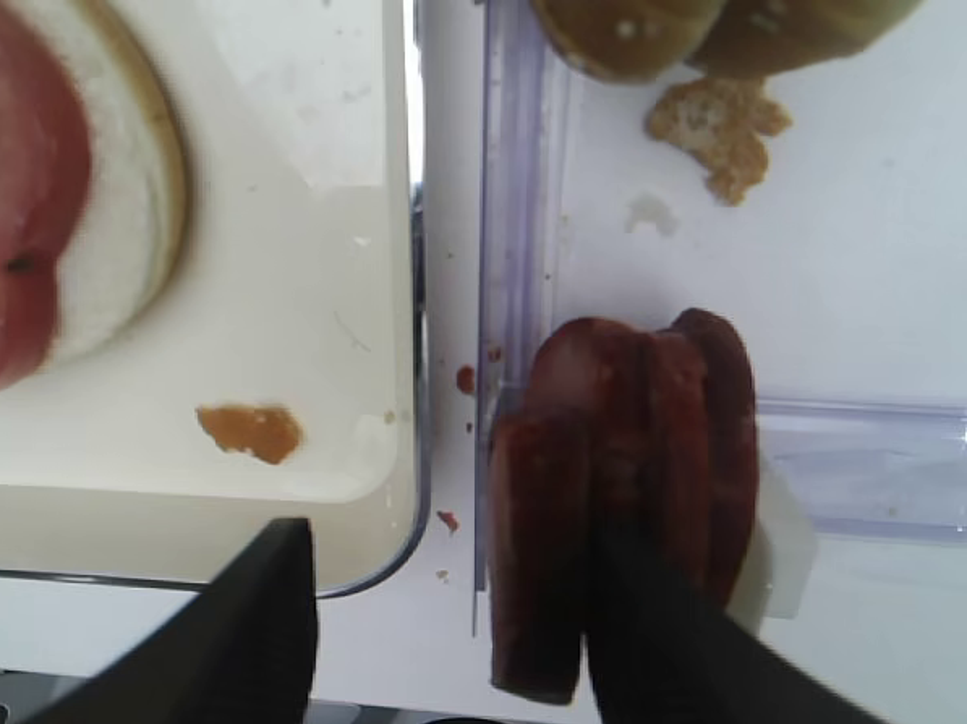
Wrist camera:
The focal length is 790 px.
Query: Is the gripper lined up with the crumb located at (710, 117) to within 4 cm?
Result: no
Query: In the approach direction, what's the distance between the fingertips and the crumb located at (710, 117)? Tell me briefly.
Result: 6.5 cm ahead.
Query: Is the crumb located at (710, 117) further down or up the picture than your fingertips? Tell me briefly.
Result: The crumb located at (710, 117) is further up in the picture.
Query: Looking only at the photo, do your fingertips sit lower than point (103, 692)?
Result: No.
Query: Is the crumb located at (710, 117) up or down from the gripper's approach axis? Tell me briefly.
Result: It's up.
